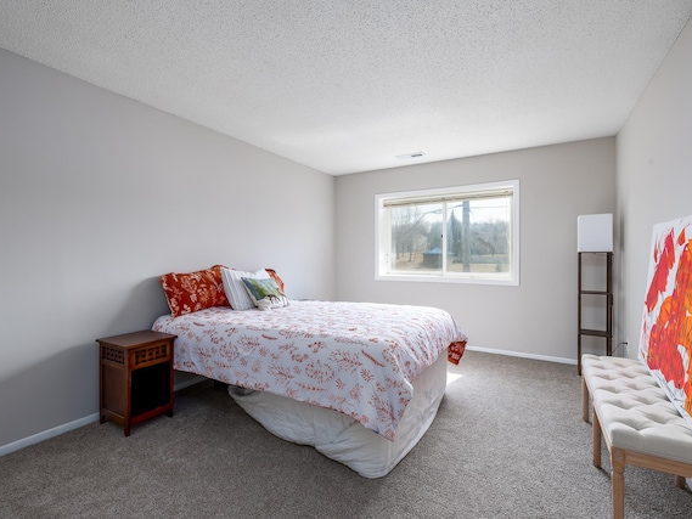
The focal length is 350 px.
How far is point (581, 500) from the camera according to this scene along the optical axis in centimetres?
174

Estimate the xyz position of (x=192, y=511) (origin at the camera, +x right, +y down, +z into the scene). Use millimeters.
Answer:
(-732, 1206, 1702)

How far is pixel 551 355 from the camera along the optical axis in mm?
4039

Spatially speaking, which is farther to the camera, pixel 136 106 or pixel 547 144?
pixel 547 144

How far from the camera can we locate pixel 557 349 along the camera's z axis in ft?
13.1

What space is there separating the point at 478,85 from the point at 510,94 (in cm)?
33

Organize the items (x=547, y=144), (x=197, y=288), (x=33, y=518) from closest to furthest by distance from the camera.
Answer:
1. (x=33, y=518)
2. (x=197, y=288)
3. (x=547, y=144)

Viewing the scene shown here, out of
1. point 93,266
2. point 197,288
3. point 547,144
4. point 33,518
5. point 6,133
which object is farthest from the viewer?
point 547,144

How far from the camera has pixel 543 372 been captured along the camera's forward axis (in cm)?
364

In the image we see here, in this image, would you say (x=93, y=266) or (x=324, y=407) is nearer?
(x=324, y=407)

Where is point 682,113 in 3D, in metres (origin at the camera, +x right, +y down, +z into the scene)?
(1.93, -0.83, 1.98)

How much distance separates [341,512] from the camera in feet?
5.51

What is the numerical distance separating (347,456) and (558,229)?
3452mm

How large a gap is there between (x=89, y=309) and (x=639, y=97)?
15.1 feet

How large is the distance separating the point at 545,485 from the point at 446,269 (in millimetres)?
3202

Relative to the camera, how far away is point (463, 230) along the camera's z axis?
186 inches

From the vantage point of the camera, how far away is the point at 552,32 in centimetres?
202

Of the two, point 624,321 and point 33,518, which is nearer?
point 33,518

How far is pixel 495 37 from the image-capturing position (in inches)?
81.4

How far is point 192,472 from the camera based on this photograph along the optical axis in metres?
2.02

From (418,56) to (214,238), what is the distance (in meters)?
2.52

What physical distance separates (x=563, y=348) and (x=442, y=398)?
1.97 metres

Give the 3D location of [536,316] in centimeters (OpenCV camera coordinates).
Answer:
(226, 68, 412)
